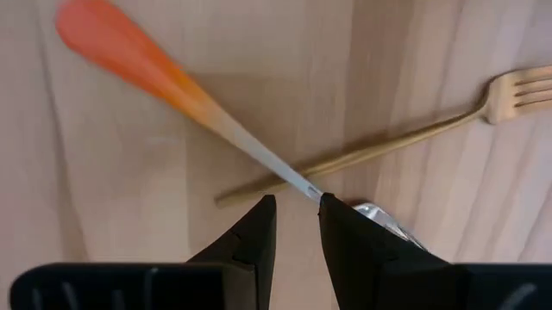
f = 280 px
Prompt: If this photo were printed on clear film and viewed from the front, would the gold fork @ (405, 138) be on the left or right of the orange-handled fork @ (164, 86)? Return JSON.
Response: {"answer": "right"}

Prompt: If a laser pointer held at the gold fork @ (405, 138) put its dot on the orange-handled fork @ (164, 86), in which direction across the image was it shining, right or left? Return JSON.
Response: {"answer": "left"}

